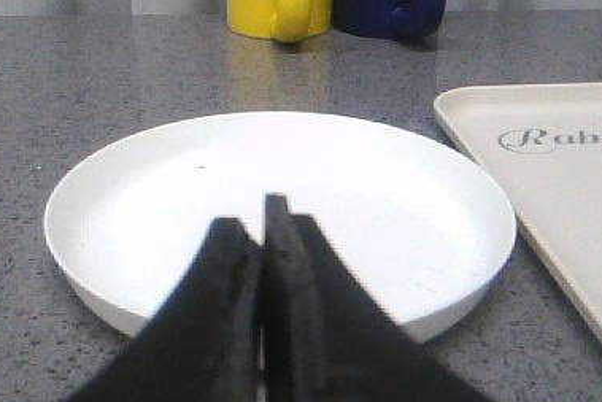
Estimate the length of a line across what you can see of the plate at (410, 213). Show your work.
True size ≈ 17.8 cm
Edge pixels: (45, 219), (515, 229)
Size in the image = √((515 - 45)² + (229 - 219)²) = 470 px
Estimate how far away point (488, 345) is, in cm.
25.9
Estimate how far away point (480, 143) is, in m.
0.41
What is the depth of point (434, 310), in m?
0.24
